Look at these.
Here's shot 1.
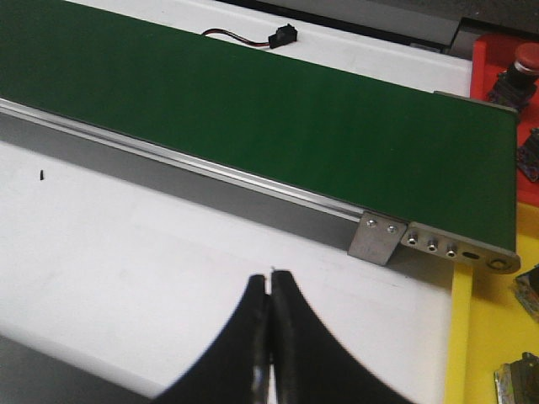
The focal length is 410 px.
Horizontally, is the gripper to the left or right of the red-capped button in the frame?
left

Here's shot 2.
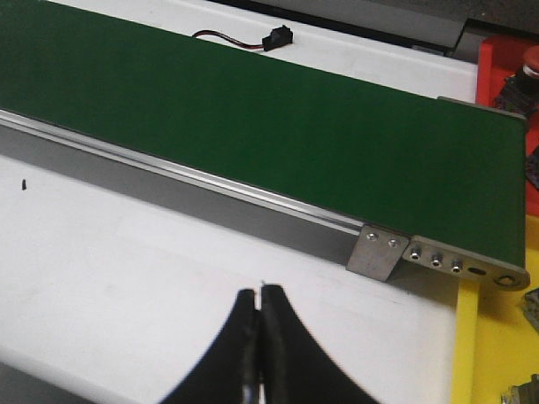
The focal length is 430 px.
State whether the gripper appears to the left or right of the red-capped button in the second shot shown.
left

